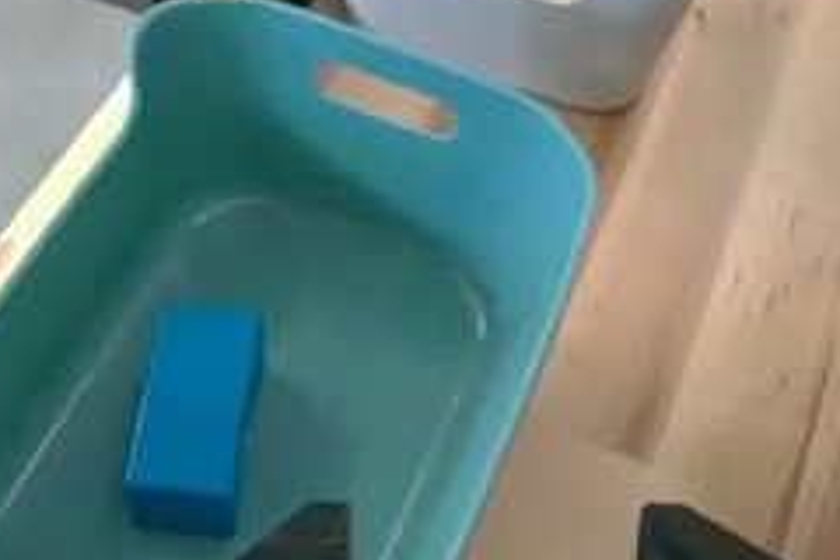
What length does the blue block have?
A) 0.035 m
B) 0.065 m
Answer: B
Determine the physical width of the blue block.
A) 0.031 m
B) 0.018 m
Answer: A
Tell me the distance from the camera to the blue block.
A) 0.653 m
B) 0.315 m
C) 1.354 m
D) 2.809 m
Answer: B
